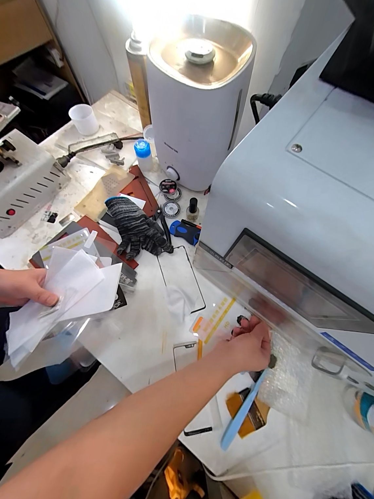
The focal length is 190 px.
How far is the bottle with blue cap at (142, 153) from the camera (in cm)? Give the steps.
Edges: (139, 139), (148, 171)
Physical size ~ 9.3 cm
Size in the image = sqrt((148 - 139)**2 + (171 - 139)**2) = 33 px
Distance = focal length * physical size / size in the image = 190 * 9.3 / 33 = 53.5 cm
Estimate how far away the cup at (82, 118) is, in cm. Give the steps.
Edges: (76, 104), (92, 135)
Physical size ~ 10.1 cm
Size in the image = sqrt((92 - 76)**2 + (135 - 104)**2) = 35 px
Distance = focal length * physical size / size in the image = 190 * 10.1 / 35 = 54.8 cm
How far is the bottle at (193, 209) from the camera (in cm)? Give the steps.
Edges: (195, 197), (190, 221)
Physical size ~ 5.9 cm
Size in the image = sqrt((195 - 190)**2 + (221 - 197)**2) = 25 px
Distance = focal length * physical size / size in the image = 190 * 5.9 / 25 = 44.8 cm
